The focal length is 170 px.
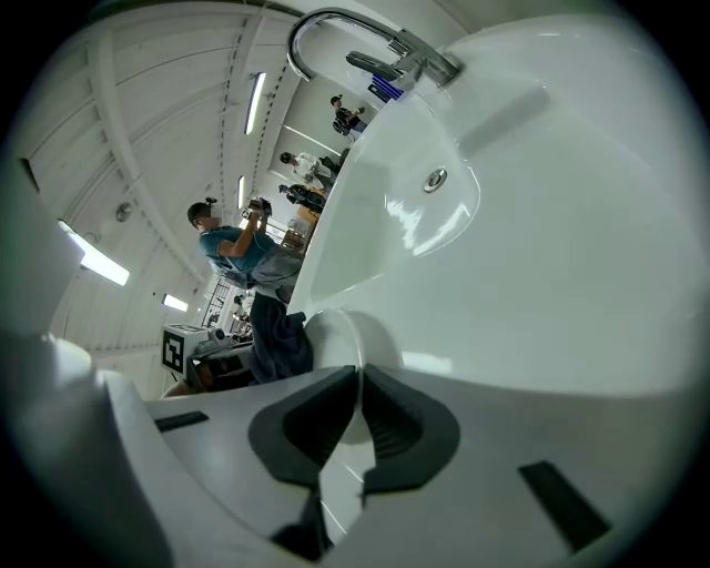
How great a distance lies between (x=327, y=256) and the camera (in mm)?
391

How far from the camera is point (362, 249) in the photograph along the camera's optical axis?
42.4 centimetres

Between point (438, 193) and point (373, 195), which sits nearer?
point (438, 193)

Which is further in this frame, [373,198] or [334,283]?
[373,198]

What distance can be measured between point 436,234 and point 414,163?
288 millimetres

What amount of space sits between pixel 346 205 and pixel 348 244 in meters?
0.14

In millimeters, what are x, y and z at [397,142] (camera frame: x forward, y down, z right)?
(473, -492, 141)

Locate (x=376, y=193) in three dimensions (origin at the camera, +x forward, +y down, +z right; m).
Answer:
(0.526, -0.305, 0.066)

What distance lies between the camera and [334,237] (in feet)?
1.36

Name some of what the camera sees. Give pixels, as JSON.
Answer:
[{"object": "cloth", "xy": [277, 338]}]

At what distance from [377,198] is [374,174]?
0.13 meters

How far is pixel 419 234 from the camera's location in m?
0.34

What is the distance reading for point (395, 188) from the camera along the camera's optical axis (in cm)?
47.9

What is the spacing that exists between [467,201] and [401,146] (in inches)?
16.35

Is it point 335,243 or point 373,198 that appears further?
point 373,198

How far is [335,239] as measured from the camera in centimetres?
41.4

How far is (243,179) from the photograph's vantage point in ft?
10.36

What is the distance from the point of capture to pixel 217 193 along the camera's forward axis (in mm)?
2857
